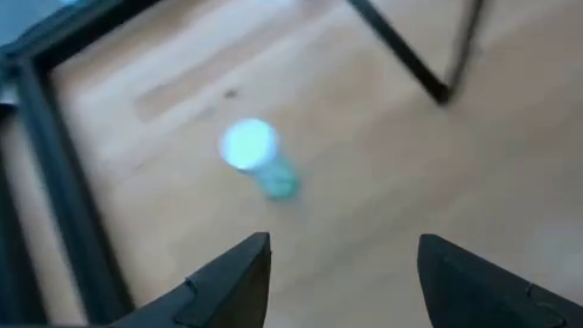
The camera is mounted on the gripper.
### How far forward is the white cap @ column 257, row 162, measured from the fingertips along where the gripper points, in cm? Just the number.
8

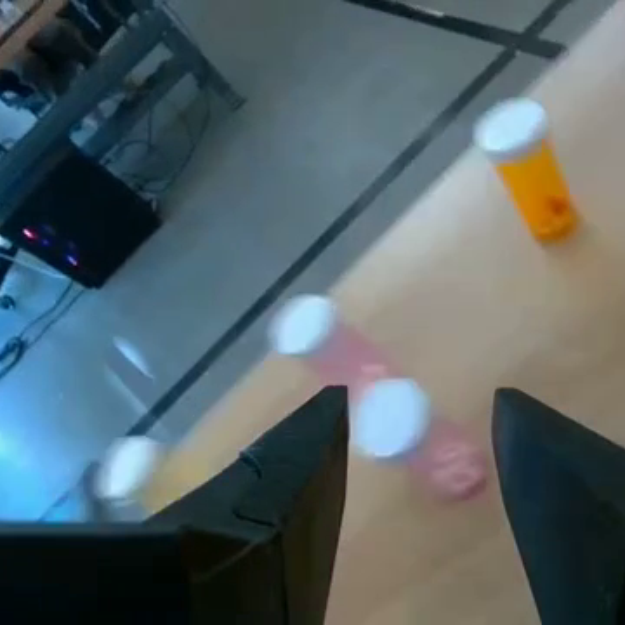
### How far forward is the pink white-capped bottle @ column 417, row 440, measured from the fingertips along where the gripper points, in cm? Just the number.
5

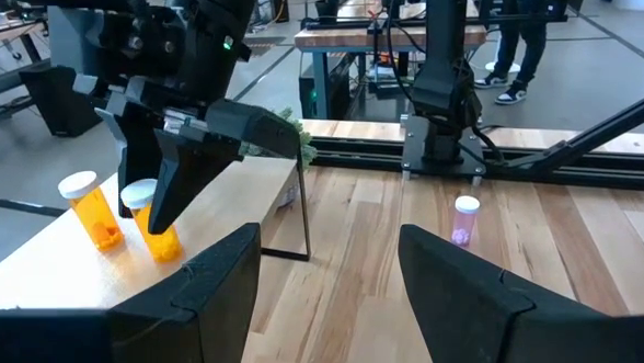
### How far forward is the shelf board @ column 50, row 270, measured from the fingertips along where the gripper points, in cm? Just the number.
14

